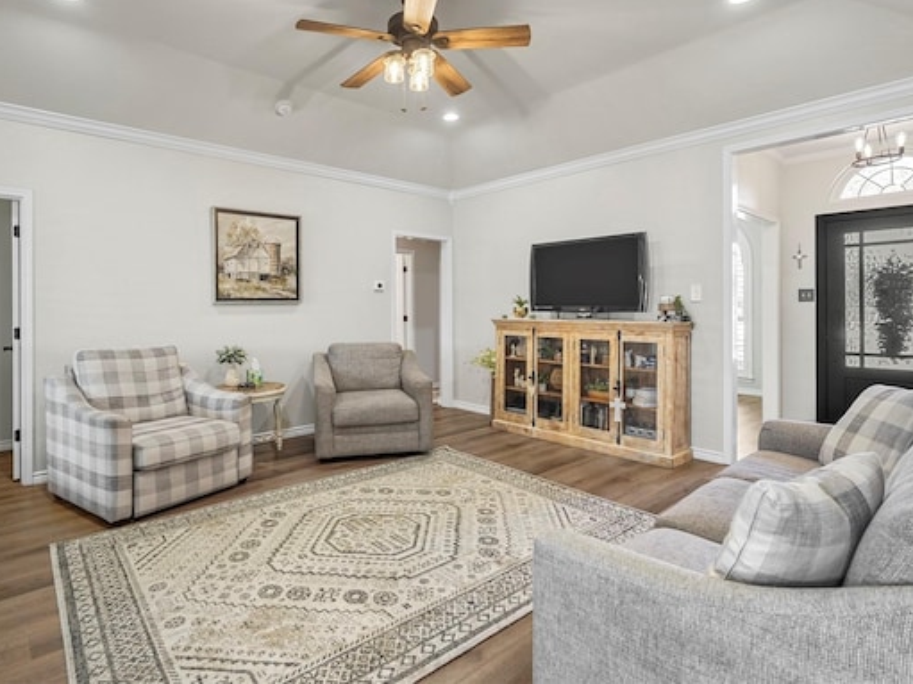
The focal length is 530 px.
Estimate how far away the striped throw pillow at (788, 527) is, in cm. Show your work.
Edge pixels: (715, 571), (877, 457)
Real size ~ 40.6 cm
Apparent size = sqrt((877 - 715)**2 + (571 - 457)**2) = 198 px
Depth = focal length * real size / apparent size = 530 * 40.6 / 198 = 108.7 cm
